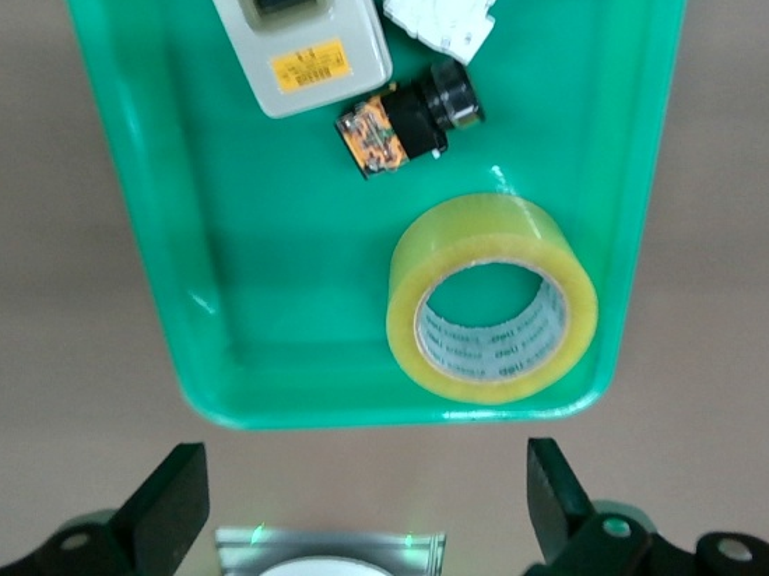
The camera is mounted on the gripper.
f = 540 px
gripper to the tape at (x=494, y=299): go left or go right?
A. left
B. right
B
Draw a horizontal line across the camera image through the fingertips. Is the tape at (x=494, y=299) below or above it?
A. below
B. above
B
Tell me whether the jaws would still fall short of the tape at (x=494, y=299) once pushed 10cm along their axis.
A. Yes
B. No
A
